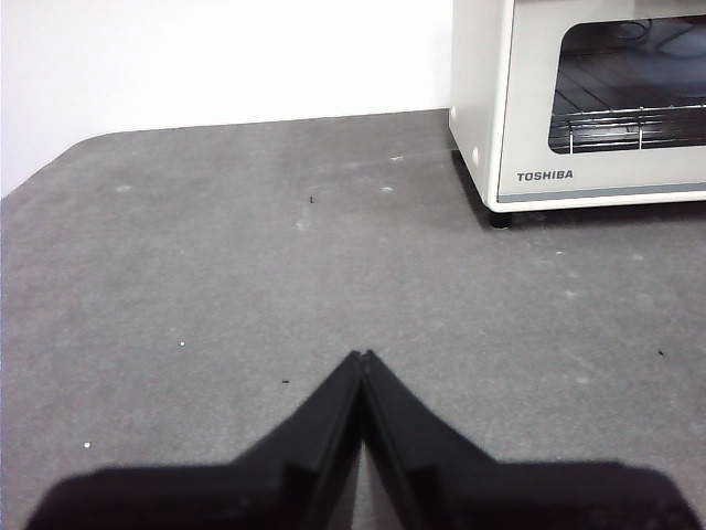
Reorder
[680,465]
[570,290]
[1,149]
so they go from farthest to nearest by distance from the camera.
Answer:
[1,149]
[570,290]
[680,465]

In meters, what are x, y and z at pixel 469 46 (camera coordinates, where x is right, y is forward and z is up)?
(0.092, 0.429, 0.187)

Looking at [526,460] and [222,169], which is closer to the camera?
[526,460]

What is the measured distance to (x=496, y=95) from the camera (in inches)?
13.45

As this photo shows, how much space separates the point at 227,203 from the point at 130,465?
29.3 cm

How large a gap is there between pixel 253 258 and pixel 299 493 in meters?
0.35

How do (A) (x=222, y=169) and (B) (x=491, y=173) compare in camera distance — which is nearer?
(B) (x=491, y=173)

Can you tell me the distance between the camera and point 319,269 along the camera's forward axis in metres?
0.38

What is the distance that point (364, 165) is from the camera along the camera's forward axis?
1.820ft

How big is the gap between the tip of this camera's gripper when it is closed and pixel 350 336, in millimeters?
184

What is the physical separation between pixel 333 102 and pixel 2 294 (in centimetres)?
47.8

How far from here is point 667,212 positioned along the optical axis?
16.68 inches

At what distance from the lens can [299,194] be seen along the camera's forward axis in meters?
0.50

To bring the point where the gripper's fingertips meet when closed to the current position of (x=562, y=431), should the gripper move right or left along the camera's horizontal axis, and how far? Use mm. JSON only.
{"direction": "right", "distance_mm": 99}

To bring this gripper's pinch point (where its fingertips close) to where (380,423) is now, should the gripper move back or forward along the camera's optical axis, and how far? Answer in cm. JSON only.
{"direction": "back", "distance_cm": 4.0}

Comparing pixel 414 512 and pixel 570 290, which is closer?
pixel 414 512

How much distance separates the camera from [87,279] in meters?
0.39

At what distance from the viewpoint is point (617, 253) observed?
0.38 meters

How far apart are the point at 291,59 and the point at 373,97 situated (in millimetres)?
123

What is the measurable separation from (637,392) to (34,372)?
1.136ft

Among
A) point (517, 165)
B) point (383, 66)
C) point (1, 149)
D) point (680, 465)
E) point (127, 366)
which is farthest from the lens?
point (1, 149)

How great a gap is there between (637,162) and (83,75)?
68.9 cm

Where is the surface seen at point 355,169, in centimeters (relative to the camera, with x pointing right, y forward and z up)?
(-0.6, 54.7, 10.5)

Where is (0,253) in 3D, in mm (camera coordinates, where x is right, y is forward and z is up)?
(-313, 436, 11)

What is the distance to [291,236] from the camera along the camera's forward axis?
42.8 cm

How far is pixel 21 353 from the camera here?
322mm

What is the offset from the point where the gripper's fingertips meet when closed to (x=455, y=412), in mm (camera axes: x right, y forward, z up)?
(49, 128, -49)
